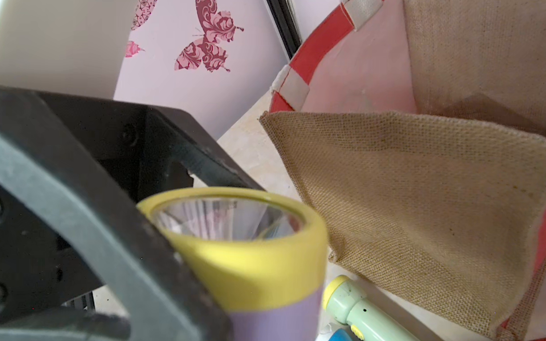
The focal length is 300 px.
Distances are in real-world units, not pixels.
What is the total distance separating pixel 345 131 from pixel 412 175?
52 mm

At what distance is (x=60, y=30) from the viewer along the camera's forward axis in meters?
0.087

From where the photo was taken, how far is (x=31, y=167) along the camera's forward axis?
0.172 ft

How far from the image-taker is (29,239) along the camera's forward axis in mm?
70

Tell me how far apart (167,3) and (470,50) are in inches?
20.66

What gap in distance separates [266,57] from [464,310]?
25.29 inches

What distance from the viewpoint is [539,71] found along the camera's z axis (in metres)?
0.361

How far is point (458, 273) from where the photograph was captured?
29.2cm

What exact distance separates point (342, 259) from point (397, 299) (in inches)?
2.80

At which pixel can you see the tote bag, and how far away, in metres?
(428,209), 0.239 metres

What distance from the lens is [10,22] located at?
7.6cm

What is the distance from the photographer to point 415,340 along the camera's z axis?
30.8 cm

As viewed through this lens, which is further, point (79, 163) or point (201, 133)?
point (201, 133)

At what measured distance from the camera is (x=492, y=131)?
177 millimetres

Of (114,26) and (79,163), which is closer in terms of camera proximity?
(79,163)

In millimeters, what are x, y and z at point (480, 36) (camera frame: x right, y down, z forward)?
(202, -124, 352)

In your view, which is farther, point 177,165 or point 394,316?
point 394,316

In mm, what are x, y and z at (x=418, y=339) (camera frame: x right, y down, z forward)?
(136, 153, 311)
